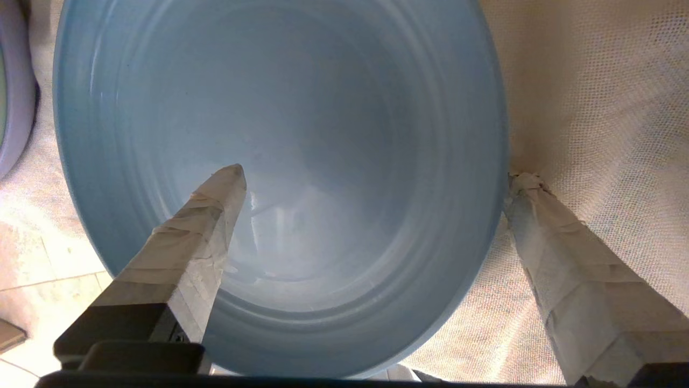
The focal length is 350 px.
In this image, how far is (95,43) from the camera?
150mm

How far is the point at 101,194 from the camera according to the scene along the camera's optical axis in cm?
16.5

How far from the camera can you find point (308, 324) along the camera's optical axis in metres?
0.155

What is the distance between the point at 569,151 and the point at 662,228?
3.4 cm

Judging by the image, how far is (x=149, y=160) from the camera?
0.169 m

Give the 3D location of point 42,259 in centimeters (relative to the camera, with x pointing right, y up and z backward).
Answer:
(-93.8, -19.5, -106.3)

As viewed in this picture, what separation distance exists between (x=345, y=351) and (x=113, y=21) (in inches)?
6.67

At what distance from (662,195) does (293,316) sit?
141 millimetres

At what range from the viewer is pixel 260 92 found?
142 millimetres

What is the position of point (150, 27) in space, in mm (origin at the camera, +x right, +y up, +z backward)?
(-84, 73, -147)

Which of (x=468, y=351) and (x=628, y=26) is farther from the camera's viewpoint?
(x=468, y=351)

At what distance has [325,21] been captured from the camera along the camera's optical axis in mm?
124

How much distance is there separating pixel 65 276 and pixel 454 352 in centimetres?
127.9

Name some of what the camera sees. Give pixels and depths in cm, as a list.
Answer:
- plate (302, 161): 14.5 cm

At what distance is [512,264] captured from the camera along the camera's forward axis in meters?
0.119

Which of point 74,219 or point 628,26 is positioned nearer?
point 628,26

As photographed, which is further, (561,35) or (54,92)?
(54,92)

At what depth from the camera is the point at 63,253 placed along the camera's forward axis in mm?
1022
